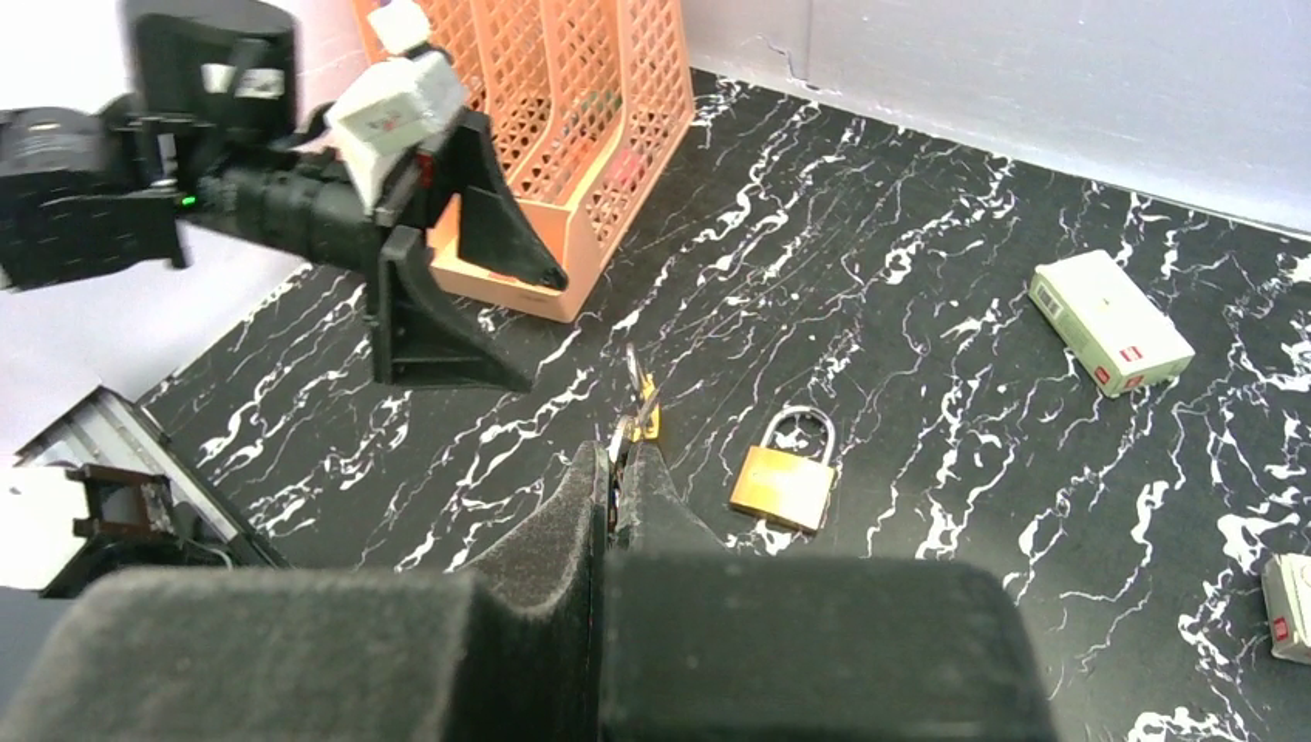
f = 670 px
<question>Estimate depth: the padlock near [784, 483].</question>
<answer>50.2 centimeters.</answer>
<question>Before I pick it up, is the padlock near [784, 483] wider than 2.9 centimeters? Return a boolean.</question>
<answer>True</answer>
